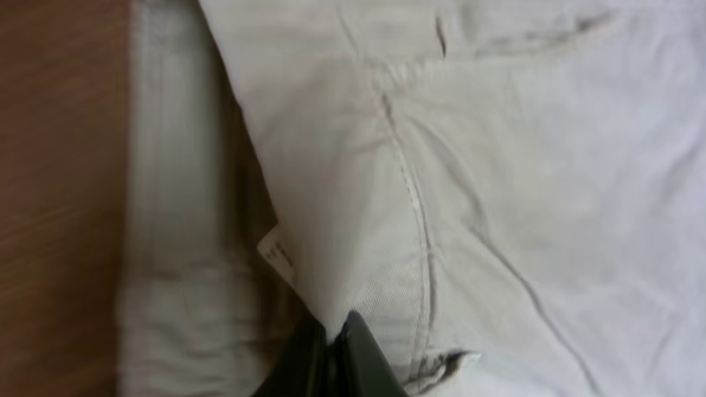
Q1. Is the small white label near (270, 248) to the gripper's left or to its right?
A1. Left.

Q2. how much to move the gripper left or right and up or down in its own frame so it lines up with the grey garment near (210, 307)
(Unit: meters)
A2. 0.044 m left, 0.026 m down.

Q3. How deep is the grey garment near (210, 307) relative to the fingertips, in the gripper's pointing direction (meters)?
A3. 0.035 m.

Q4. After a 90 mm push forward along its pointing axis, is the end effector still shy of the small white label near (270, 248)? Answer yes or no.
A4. No.

